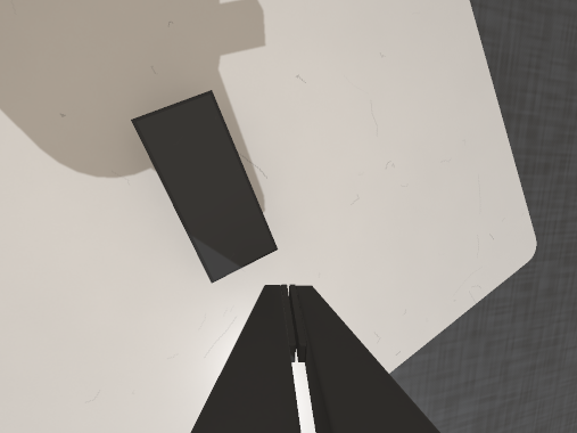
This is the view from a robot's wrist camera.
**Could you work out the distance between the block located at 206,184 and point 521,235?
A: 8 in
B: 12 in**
A: 8 in

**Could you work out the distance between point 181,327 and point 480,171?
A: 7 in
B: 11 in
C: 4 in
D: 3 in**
A: 7 in

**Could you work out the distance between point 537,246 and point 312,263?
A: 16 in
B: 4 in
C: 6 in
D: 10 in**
C: 6 in

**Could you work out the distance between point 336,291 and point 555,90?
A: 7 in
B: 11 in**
A: 7 in

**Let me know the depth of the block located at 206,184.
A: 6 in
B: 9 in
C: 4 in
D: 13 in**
C: 4 in

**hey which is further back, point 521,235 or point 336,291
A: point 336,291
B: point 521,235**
B: point 521,235

